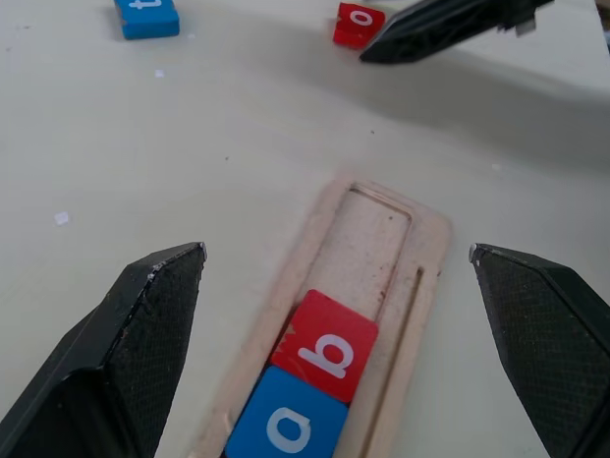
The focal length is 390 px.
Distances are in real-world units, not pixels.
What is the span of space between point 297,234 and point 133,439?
10.8cm

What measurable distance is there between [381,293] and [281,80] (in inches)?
4.86

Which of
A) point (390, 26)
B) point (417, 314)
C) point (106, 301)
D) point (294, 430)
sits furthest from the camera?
point (390, 26)

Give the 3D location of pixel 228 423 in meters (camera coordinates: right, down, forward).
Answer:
(-0.025, 0.063, 0.124)

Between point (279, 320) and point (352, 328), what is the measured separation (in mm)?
27

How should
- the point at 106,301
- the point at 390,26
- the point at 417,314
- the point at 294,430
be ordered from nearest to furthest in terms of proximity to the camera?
the point at 106,301 → the point at 294,430 → the point at 417,314 → the point at 390,26

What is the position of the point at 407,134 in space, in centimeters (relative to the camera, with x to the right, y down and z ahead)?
(5.3, -5.0, 20.3)

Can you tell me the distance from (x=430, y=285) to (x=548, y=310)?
92mm

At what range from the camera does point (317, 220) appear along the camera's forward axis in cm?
16.7

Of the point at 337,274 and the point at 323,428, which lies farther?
the point at 337,274

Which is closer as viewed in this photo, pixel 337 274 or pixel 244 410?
pixel 244 410

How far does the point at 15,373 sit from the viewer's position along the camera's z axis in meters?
0.122

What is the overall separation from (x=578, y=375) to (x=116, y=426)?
7.6 cm

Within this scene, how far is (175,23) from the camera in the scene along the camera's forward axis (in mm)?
207

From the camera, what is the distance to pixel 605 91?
0.853 feet

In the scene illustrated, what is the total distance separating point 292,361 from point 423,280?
66 mm

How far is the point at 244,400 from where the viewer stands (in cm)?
12.8

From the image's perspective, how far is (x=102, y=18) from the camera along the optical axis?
209 millimetres

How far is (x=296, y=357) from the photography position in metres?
0.134

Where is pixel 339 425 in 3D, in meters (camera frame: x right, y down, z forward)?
(0.011, 0.065, 0.127)

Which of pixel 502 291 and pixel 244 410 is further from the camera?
pixel 244 410

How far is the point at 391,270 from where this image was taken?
16.3 cm

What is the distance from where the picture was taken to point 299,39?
8.77 inches
